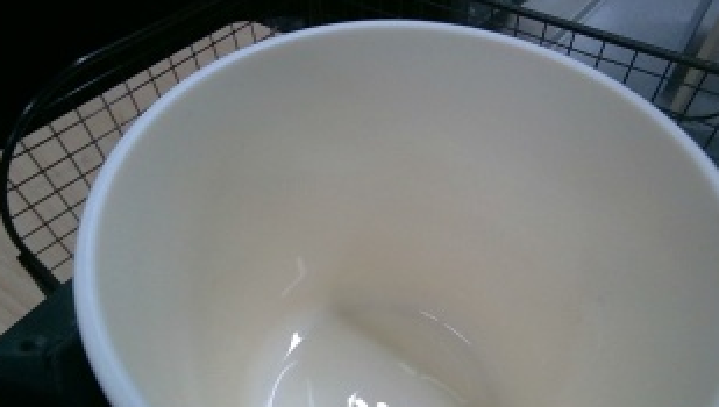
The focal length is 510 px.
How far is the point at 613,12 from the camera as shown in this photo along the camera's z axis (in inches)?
69.62

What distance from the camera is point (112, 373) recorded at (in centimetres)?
5.5

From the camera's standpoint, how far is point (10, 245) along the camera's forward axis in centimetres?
36.0

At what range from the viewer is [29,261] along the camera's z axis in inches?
9.06

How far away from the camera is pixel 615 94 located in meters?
0.086

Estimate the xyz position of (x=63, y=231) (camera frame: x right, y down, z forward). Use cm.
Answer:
(-21.9, 2.1, 36.7)

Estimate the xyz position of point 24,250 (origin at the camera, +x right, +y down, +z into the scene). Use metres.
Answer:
(-0.155, 0.021, 0.227)

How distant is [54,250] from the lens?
0.355 metres

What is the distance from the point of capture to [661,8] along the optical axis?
5.816ft

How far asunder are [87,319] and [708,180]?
0.087 m

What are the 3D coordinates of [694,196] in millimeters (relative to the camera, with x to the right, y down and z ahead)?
(50, -1, 76)

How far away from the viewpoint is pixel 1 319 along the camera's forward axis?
31.5 centimetres

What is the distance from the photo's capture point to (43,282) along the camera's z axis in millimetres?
236
